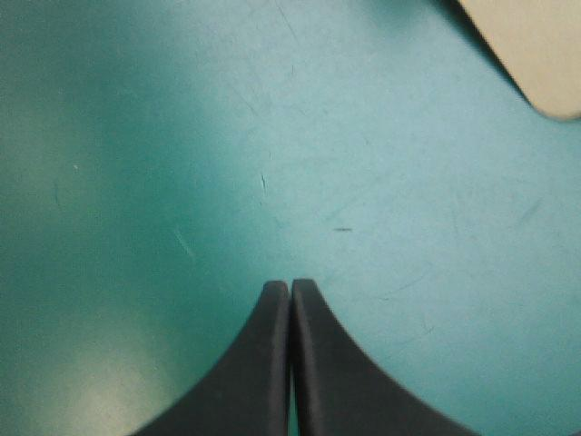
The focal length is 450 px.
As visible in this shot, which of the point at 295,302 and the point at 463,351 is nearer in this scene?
the point at 295,302

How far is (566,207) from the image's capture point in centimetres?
23.7

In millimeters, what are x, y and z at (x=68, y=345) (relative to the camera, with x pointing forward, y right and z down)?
(225, -108, 75)

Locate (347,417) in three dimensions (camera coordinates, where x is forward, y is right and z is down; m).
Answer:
(0.061, 0.008, 0.030)

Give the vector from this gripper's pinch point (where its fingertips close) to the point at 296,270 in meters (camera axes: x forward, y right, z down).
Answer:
(0.112, 0.003, 0.007)

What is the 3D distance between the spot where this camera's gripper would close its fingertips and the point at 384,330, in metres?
0.119

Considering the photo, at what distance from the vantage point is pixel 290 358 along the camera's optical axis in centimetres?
9.8

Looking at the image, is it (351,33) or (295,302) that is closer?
(295,302)

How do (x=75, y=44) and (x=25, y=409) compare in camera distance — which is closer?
(x=25, y=409)

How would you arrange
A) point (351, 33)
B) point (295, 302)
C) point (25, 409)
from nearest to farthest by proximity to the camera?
point (295, 302) < point (25, 409) < point (351, 33)

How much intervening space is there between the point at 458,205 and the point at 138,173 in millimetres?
174

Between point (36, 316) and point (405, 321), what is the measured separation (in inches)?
7.30

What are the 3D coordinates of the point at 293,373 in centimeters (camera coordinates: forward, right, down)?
(10.1, 0.2, 4.0)

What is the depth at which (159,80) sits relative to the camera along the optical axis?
26.2 cm

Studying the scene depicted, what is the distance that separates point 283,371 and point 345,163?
17.7cm

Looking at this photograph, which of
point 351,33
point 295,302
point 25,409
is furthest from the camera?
point 351,33

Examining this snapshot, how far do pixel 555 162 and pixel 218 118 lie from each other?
18.5cm

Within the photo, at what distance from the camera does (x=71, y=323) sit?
0.228m

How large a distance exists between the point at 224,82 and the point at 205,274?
11.1 cm

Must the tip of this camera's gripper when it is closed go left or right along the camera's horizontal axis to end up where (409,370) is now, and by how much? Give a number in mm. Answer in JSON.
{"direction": "right", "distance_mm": 58}

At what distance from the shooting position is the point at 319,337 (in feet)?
0.284

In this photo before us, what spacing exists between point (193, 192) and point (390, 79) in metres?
0.129

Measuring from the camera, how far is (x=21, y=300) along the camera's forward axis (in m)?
0.232

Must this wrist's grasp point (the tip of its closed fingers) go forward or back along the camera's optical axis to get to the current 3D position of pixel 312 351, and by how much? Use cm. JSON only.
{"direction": "back", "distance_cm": 3.8}

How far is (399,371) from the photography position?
0.219 m

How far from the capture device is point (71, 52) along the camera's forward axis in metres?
0.267

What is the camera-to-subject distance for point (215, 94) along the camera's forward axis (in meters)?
0.259
